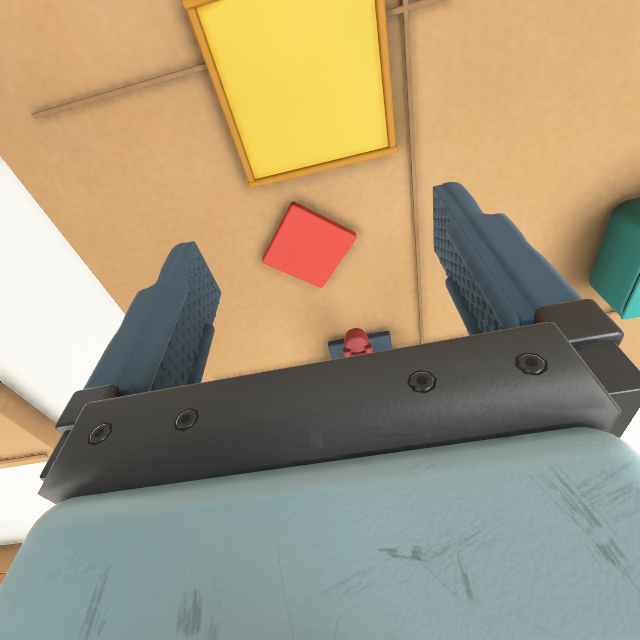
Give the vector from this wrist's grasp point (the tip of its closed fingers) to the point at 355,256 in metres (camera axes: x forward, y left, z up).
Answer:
(0.140, -0.030, 0.020)

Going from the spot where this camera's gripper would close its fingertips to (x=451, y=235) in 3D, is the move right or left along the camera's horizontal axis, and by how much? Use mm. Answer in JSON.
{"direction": "right", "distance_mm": 42}

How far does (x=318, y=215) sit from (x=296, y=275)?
0.053 metres

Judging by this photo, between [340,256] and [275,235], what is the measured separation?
52 mm

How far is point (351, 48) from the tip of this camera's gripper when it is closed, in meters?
0.123

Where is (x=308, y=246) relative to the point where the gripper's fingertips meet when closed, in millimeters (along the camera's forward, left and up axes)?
(123, 7, 24)

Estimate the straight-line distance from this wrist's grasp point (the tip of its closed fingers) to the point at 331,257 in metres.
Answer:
0.132

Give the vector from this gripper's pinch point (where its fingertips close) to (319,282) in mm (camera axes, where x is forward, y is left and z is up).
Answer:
(146, -1, -1)

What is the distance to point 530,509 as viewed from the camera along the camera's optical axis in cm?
4.4

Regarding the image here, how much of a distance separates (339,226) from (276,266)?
0.192 ft

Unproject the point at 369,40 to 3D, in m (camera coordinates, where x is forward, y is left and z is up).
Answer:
(0.192, -0.026, 0.148)

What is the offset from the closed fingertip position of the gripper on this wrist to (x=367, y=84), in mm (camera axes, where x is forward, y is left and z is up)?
(55, -28, 102)

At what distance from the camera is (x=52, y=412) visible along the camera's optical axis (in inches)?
16.72

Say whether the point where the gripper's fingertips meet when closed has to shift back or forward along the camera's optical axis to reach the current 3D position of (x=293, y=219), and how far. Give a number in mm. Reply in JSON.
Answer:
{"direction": "forward", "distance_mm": 108}

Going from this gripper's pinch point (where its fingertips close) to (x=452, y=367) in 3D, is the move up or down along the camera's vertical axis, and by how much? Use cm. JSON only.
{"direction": "down", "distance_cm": 4.0}

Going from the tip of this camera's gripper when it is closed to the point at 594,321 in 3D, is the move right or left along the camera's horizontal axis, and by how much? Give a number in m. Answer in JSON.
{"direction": "right", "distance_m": 0.057}

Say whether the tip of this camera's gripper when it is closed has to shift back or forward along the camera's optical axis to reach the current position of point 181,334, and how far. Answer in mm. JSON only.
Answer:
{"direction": "back", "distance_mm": 28}

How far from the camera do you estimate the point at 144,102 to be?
214 mm

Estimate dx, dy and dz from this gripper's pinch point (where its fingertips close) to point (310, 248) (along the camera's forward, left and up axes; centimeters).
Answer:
(12.4, 0.6, 2.3)

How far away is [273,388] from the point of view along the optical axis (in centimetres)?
6.8
